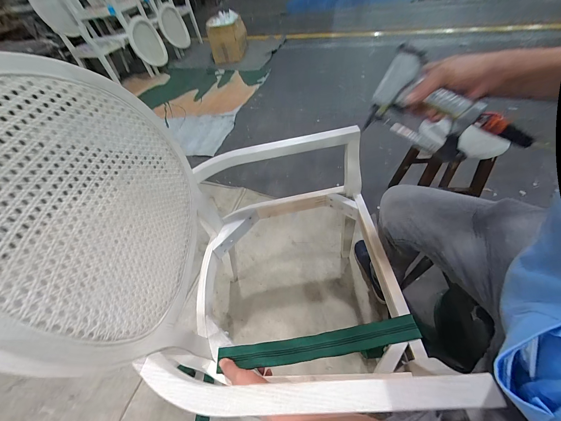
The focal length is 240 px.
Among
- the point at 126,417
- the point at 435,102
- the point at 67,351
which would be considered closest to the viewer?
the point at 67,351

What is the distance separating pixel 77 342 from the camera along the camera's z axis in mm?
260

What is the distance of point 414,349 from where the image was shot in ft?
1.506

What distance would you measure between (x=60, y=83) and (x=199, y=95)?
201.0cm

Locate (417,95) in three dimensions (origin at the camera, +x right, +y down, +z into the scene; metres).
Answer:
(0.226, -0.190, 0.390)

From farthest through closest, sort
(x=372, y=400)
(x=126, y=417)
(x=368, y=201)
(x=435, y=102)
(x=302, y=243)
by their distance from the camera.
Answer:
1. (x=368, y=201)
2. (x=302, y=243)
3. (x=126, y=417)
4. (x=435, y=102)
5. (x=372, y=400)

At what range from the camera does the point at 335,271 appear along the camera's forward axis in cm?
102.4

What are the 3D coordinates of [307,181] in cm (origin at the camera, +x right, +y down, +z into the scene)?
(17.2, -18.6, 150.8)

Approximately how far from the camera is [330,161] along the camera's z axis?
1.383 meters

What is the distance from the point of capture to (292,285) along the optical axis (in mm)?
1010

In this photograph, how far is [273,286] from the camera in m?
1.022

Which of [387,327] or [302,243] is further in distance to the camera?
[302,243]

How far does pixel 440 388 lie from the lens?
271 mm

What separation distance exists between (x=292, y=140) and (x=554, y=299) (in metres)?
0.533

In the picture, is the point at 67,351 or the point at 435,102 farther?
the point at 435,102

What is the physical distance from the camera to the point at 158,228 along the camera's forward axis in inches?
18.32

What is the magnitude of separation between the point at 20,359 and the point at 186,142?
1.583 meters

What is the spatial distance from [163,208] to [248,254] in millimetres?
668

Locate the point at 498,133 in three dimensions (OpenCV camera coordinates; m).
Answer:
(0.355, -0.125, 0.385)

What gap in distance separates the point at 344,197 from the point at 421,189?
21.3 centimetres

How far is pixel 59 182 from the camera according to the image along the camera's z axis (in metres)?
0.315

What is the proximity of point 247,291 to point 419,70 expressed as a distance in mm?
936

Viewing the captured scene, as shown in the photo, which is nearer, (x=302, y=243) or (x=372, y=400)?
(x=372, y=400)
